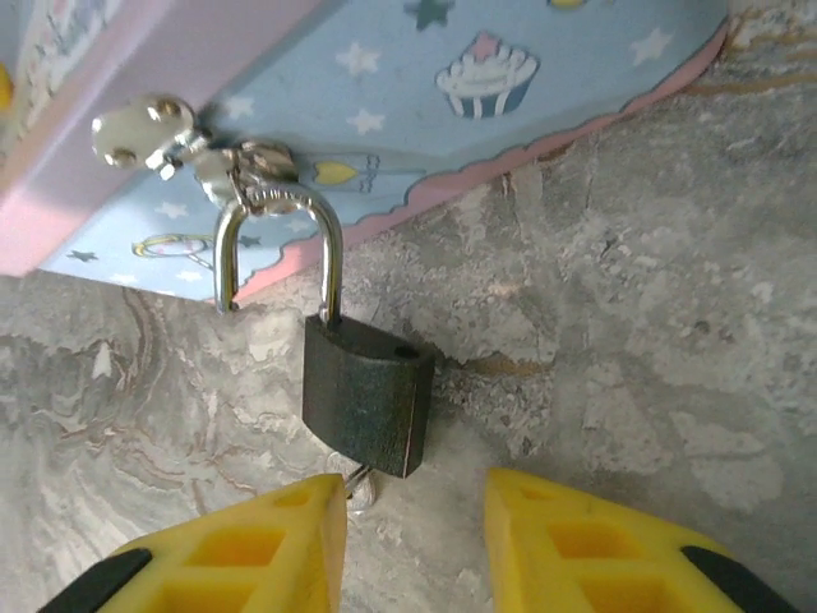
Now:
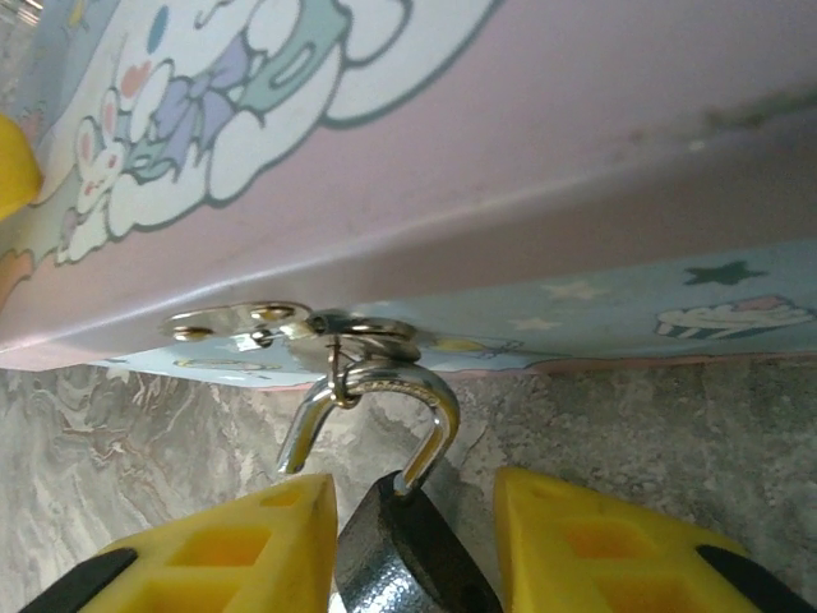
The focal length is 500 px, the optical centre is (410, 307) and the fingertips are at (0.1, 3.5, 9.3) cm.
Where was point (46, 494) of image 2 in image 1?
[54, 496]
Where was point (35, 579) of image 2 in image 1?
[53, 571]
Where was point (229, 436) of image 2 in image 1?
[196, 384]
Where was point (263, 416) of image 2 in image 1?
[220, 358]
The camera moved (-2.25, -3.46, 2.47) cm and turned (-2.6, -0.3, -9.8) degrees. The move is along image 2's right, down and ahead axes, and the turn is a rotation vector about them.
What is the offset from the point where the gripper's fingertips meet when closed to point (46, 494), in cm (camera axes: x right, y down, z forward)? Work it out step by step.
Match in image 1: (54, 496)
Lens distortion: small
With the camera's turn undone = (54, 496) rotated by (2.6, 0.3, 9.8) degrees = (38, 408)
Disparity in y = 408 - 494 = -86 px
Pixels from centre = 408 - 307 = 101 px
Depth = (focal length * move down - pixels from centre * move ahead) / disparity = (500 * (-3.46) - 101 * 2.47) / (-86) = (-1730 - 249.47) / (-86) = -1979.47 / (-86) = 23.0 cm
Right of the camera ~ -17.0 cm
Down from the camera ~ 8.8 cm
From the fingertips = (right, down, depth) - fingertips = (-17.0, 8.8, 23.0) - (0.1, 3.5, 9.3) = (-17.1, 5.3, 13.7) cm
Between the fingers? no
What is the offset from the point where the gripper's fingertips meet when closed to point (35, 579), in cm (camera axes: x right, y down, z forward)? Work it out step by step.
Match in image 1: (53, 571)
Lens distortion: small
With the camera's turn undone = (53, 571) rotated by (2.6, 0.3, 9.8) degrees = (27, 480)
Disparity in y = 480 - 579 = -99 px
Pixels from centre = 480 - 307 = 173 px
Depth = (focal length * move down - pixels from centre * move ahead) / disparity = (500 * (-3.46) - 173 * 2.47) / (-99) = (-1730 - 427.31) / (-99) = -2157.31 / (-99) = 21.8 cm
Right of the camera ~ -16.5 cm
Down from the camera ~ 12.0 cm
From the fingertips = (right, down, depth) - fingertips = (-16.5, 12.0, 21.8) - (0.1, 3.5, 9.3) = (-16.6, 8.5, 12.5) cm
Between the fingers? no
